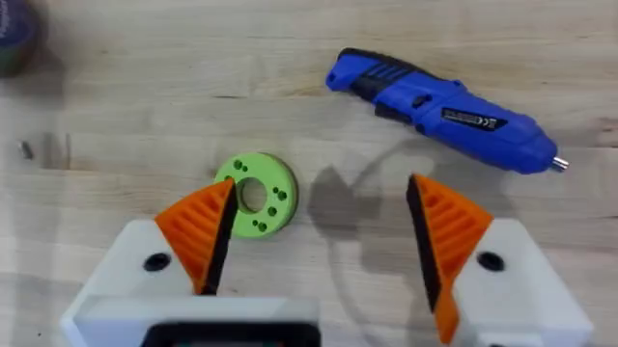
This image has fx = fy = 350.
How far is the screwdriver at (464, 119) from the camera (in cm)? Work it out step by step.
Actual size ≈ 22.2 cm
Edge pixels: (336, 61), (566, 165)
Size in pixels = sqrt((566 - 336)^2 + (165 - 61)^2) = 252 px
Depth = focal length * actual size / size in pixels = 350 * 22.2 / 252 = 30.8 cm
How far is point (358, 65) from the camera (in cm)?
32.0
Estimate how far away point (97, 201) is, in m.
0.429
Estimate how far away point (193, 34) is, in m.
0.405
